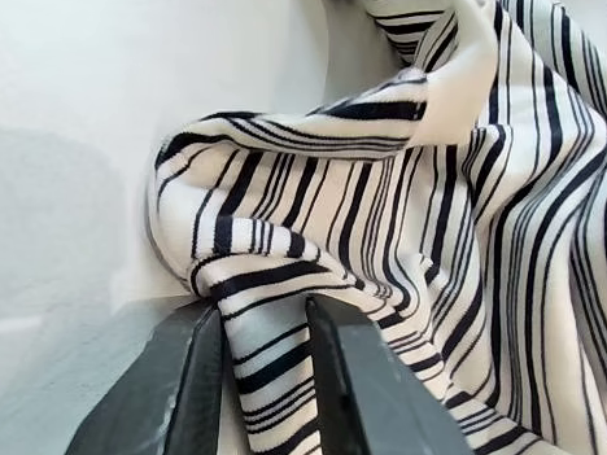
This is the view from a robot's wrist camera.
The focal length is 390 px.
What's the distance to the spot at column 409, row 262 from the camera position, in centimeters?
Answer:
13
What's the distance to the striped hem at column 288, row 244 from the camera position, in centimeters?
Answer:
10
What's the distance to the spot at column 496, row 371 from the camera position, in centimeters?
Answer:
13
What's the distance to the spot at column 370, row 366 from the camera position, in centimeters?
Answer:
7
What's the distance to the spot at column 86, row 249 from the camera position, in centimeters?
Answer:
9
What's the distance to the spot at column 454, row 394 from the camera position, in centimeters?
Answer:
12
